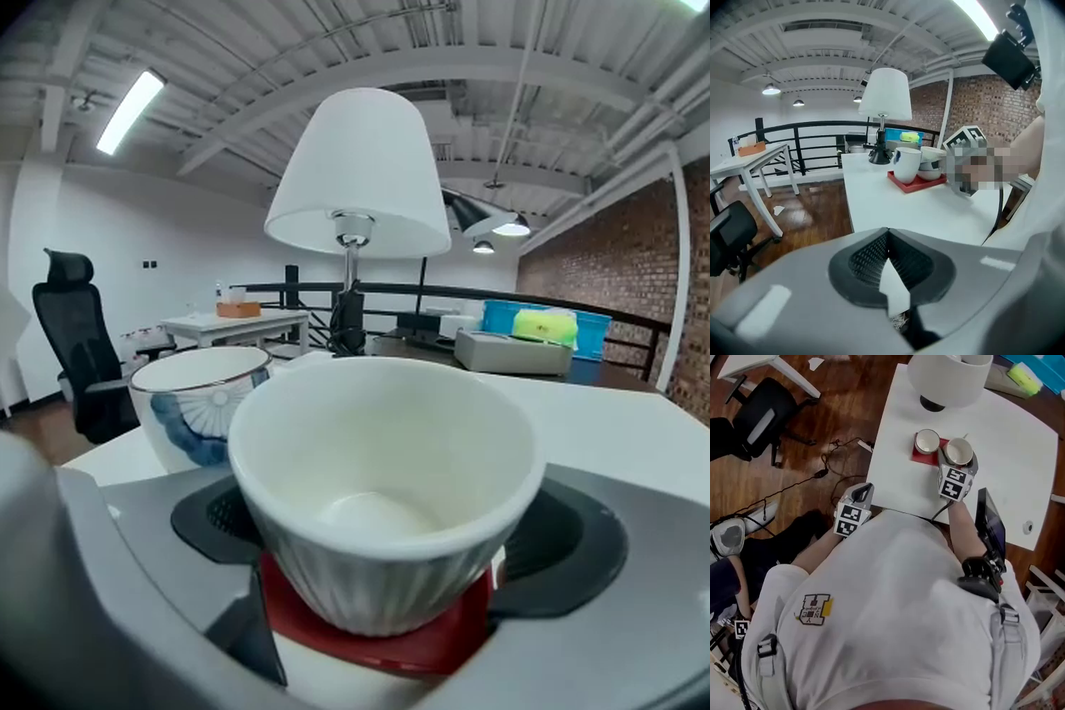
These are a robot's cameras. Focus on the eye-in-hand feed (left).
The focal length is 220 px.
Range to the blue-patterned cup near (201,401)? Around 7.9 centimetres.
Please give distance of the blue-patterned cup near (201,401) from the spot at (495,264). They're about 616.8 centimetres apart.
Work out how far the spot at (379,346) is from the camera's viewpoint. Somewhere near 58.0 centimetres.
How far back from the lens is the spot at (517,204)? It's roughly 306.0 centimetres from the lens.
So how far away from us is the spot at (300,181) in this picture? 16.1 centimetres.
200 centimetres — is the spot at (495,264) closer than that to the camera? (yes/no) No
